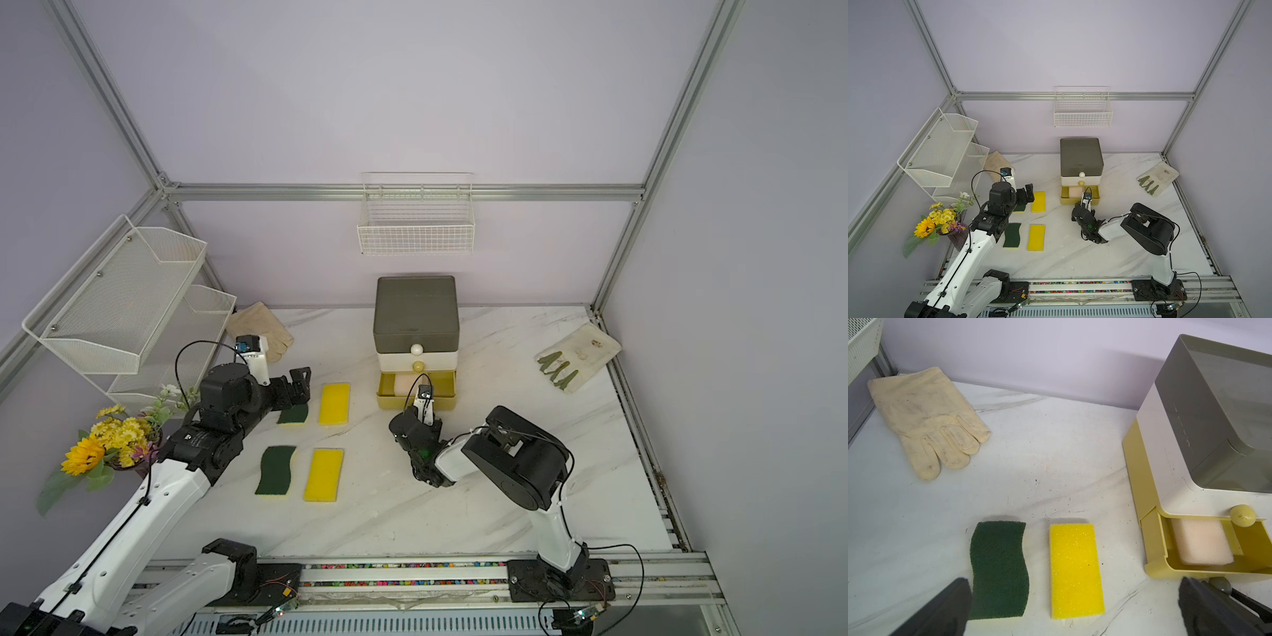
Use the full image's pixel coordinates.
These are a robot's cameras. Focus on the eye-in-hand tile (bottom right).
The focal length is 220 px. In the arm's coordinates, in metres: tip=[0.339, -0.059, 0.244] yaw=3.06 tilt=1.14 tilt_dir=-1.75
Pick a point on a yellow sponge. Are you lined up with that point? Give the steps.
Yellow sponge: pixel (1076, 571)
Going straight down, the gripper lands at: (1039, 626)
Error right in the picture ≈ 0.042 m
Error up in the picture ≈ 0.058 m
Picture right, in the arm's axes = (cos(yaw), sin(yaw)) = (cos(3.06), sin(3.06)) = (-0.997, 0.082)
Picture up, in the arm's axes = (-sin(yaw), cos(yaw)) = (-0.082, -0.997)
Move = error right * picture right + error up * picture up = 0.042 * (-0.997, 0.082) + 0.058 * (-0.082, -0.997) = (-0.047, -0.054) m
Goal = tip + move = (0.339, -0.059) + (-0.047, -0.054) = (0.292, -0.113) m
Length of the move = sqrt((-0.047)^2 + (-0.054)^2) = 0.072 m
Lined up (within 0.02 m)? 0.072 >= 0.02, so no
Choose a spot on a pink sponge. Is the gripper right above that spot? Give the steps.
Pink sponge: pixel (1201, 541)
Going straight down, the gripper lands at: (1039, 626)
Error right in the picture ≈ 0.218 m
Error up in the picture ≈ 0.093 m
Picture right, in the arm's axes = (cos(yaw), sin(yaw)) = (cos(3.06), sin(3.06)) = (-0.997, 0.082)
Picture up, in the arm's axes = (-sin(yaw), cos(yaw)) = (-0.082, -0.997)
Move = error right * picture right + error up * picture up = 0.218 * (-0.997, 0.082) + 0.093 * (-0.082, -0.997) = (-0.225, -0.075) m
Goal = tip + move = (0.339, -0.059) + (-0.225, -0.075) = (0.114, -0.134) m
Length of the move = sqrt((-0.225)^2 + (-0.075)^2) = 0.237 m
Lined up (within 0.02 m)? 0.237 >= 0.02, so no
